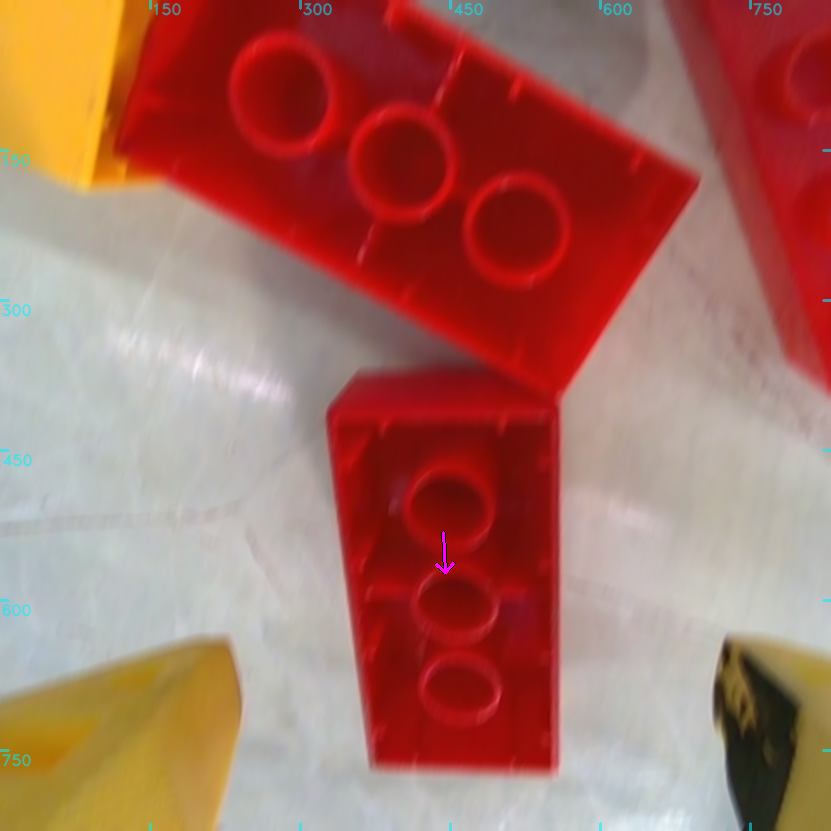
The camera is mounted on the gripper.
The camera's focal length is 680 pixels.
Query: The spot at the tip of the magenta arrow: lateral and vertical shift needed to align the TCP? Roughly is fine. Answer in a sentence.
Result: Translate 4 mm left and 7 mm up.
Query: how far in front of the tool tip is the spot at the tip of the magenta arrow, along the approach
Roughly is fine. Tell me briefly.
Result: 13 mm or so.
